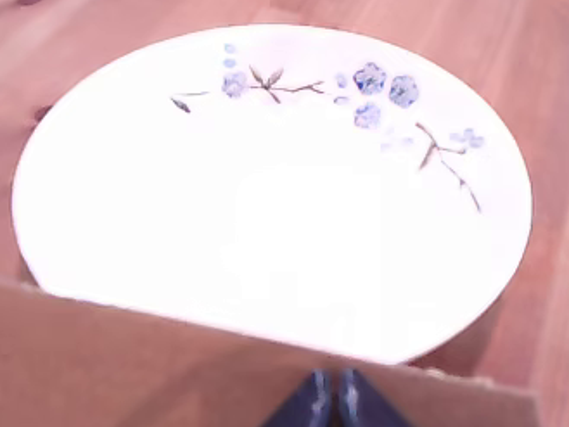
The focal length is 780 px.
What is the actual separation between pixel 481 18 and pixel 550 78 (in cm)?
6.4

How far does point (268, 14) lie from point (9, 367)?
334 millimetres

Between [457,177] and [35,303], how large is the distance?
0.710 feet

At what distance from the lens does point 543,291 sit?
304mm

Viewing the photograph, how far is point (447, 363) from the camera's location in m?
0.281

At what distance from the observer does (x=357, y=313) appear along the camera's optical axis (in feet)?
0.947

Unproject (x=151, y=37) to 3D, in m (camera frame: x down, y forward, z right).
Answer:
(-0.096, 0.430, -0.072)

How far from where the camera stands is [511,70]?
16.11 inches

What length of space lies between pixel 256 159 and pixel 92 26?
0.149 meters

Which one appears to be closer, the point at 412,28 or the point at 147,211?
the point at 147,211

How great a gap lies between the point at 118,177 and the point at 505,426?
24.4 centimetres

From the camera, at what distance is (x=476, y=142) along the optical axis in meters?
0.322

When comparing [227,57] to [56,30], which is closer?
[227,57]

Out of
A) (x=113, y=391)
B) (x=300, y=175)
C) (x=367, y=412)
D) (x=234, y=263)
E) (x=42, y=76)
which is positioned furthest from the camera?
(x=42, y=76)

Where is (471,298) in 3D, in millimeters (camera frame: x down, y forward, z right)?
(29, 265, 64)

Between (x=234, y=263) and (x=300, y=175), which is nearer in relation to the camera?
(x=234, y=263)

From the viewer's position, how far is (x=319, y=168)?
1.138 ft

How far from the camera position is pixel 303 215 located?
32.7cm

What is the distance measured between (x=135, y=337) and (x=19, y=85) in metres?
0.293

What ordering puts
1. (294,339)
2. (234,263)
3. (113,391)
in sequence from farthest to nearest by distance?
1. (234,263)
2. (294,339)
3. (113,391)

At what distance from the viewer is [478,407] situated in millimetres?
121

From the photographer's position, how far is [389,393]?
12.4 centimetres

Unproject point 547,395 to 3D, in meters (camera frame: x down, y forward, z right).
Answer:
(0.064, 0.271, 0.092)
